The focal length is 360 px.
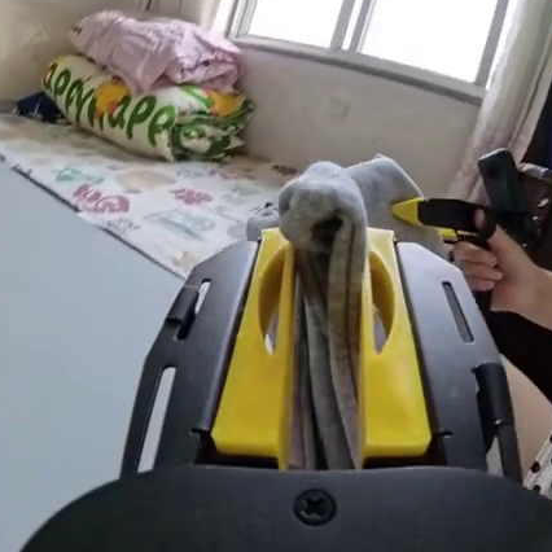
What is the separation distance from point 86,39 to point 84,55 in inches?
4.70

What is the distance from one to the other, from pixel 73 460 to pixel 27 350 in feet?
0.816

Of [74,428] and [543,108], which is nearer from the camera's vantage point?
[74,428]

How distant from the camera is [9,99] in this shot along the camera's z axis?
2340mm

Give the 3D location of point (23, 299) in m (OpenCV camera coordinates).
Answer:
(-0.544, 0.067, 0.694)

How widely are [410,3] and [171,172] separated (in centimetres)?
205.0

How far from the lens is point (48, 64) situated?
98.10 inches

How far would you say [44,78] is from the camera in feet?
7.355

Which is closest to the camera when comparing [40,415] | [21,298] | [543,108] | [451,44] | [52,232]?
[40,415]

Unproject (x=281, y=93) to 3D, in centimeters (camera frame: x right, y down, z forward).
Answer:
(1.9, -127.9, 237.0)

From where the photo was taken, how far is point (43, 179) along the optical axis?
4.394 ft

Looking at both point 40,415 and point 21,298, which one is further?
point 21,298

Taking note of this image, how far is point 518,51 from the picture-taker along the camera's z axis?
4.409 feet

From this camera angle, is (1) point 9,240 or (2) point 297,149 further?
(2) point 297,149

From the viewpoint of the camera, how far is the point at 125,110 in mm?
1951

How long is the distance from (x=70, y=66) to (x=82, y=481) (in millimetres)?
2790

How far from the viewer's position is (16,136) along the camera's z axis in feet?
5.937

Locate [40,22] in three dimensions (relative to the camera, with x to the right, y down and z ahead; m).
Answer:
(-2.085, -2.006, 2.246)

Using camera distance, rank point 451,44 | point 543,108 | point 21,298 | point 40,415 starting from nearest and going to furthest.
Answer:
point 40,415 → point 21,298 → point 543,108 → point 451,44

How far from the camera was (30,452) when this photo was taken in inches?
17.06

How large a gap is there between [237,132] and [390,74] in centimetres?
114.3

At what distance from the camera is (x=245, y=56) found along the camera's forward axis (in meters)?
2.360

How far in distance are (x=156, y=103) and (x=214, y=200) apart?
0.807 meters
